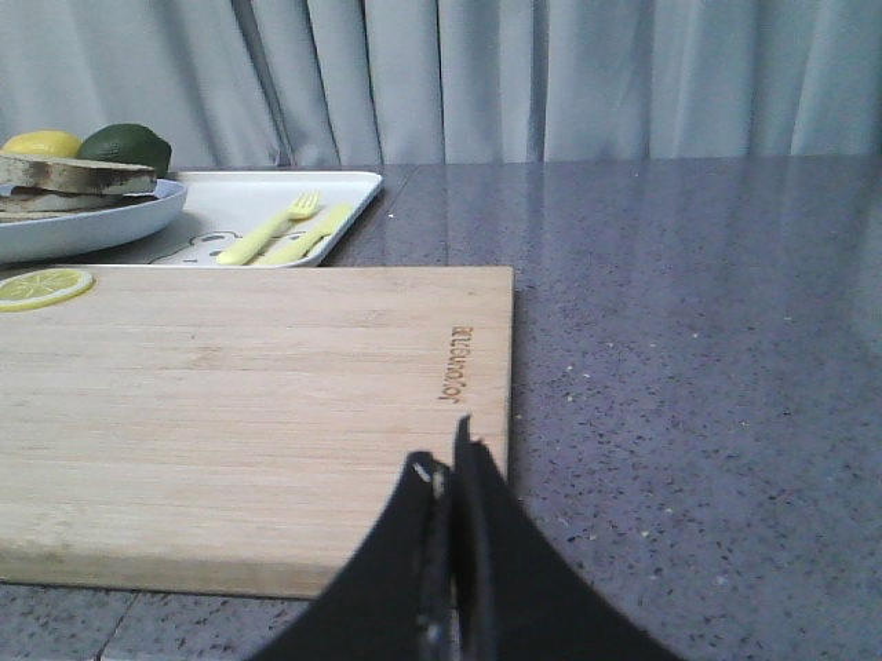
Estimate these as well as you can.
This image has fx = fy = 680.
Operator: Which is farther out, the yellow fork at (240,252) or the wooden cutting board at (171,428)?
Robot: yellow fork
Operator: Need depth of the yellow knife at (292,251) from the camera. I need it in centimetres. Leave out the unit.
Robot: 48.0
